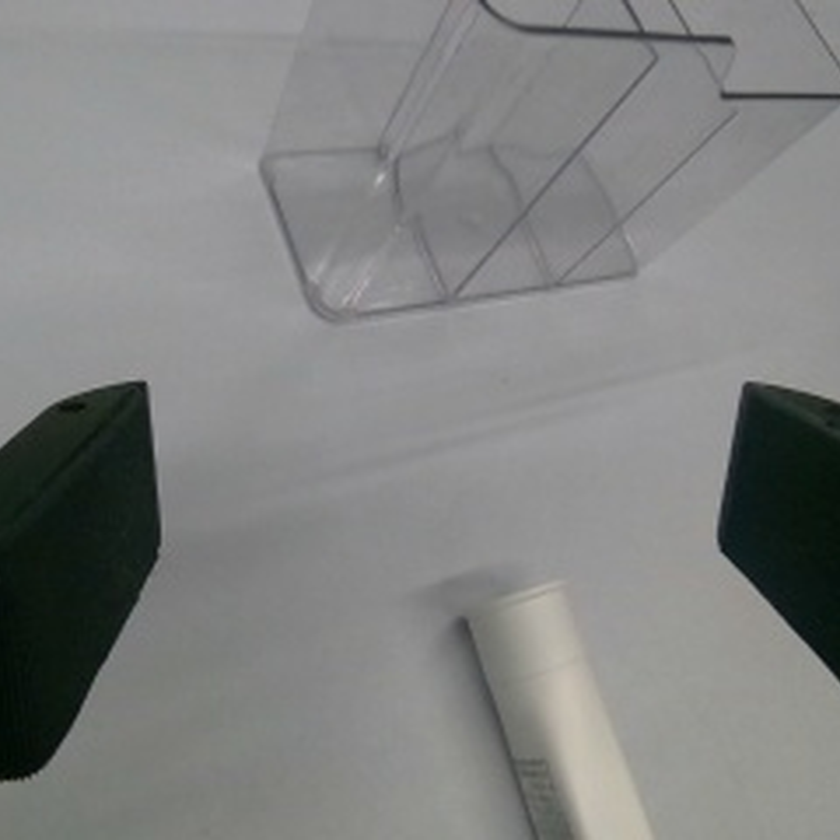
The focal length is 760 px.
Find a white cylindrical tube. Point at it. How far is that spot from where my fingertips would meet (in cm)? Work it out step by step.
Where the fingertips would meet: at (459, 433), depth ≈ 11.2 cm
White cylindrical tube: at (568, 761), depth ≈ 17.0 cm
Forward = object depth − fingertip depth = 17.0 − 11.2 = 5.8 cm
Right of the fingertips ≈ 3.0 cm
Down from the fingertips ≈ 7.5 cm
Total distance = √(forward² + right² + down²) = √(5.8² + 3.0² + 7.5²) = 9.9 cm
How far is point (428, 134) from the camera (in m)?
0.15
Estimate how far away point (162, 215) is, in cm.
20.7
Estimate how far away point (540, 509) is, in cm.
21.5
